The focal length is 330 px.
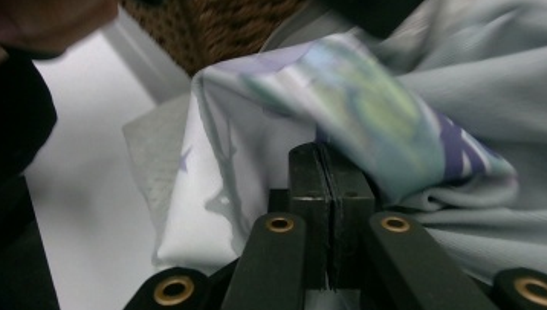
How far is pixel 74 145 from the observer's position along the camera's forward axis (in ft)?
0.724

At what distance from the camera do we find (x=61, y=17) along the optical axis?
0.350 ft

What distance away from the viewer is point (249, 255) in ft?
0.202

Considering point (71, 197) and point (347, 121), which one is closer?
point (347, 121)

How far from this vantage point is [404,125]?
0.287 feet

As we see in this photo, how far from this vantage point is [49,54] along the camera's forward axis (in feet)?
0.406

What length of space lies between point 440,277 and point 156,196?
161mm

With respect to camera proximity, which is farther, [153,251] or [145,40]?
[145,40]

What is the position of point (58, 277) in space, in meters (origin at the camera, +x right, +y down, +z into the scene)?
(-0.102, 0.058, 0.164)

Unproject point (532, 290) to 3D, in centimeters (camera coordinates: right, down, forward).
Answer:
(4.5, 2.4, 5.6)

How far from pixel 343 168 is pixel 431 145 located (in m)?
0.025

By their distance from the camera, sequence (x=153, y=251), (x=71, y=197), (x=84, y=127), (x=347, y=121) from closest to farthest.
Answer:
(x=347, y=121) → (x=153, y=251) → (x=71, y=197) → (x=84, y=127)

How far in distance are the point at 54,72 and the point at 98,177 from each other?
0.431ft

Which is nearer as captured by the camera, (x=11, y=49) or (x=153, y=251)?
(x=11, y=49)

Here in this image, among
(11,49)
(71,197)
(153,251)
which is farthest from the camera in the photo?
(71,197)

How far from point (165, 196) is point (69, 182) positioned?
0.064m

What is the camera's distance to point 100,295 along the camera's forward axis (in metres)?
0.156

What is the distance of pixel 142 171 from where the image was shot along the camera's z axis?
0.199m

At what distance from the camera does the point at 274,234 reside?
68mm

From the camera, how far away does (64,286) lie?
0.525 feet

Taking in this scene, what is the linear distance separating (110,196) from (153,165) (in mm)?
28

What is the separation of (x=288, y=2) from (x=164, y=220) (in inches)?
6.22

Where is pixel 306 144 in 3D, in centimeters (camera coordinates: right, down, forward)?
(1.1, -0.3, 10.7)
